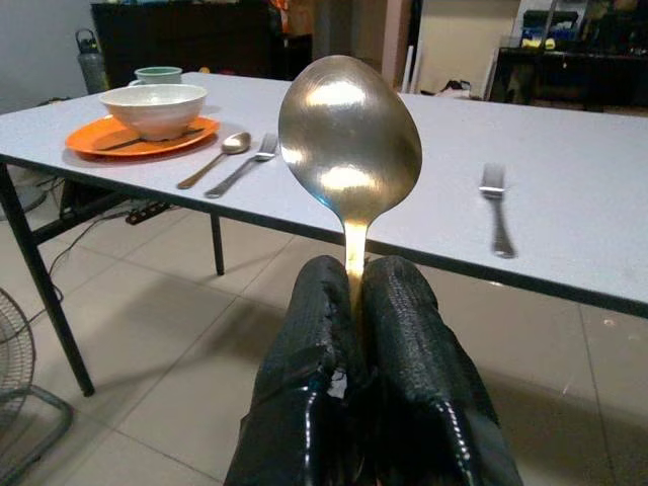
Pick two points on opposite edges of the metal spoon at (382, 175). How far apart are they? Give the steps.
True size ≈ 3.3 cm
Edges: (322, 203), (421, 159)
Apparent size = sqrt((421 - 322)^2 + (203 - 159)^2) = 108 px
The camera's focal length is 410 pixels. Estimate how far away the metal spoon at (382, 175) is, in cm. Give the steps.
Depth = focal length * true size / apparent size = 410 * 3.3 / 108 = 12.5 cm
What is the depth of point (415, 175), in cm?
12.4
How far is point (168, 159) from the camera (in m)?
0.541
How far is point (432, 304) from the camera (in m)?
0.078
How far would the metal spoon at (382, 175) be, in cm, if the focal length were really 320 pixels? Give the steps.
Depth = focal length * true size / apparent size = 320 * 3.3 / 108 = 9.8 cm
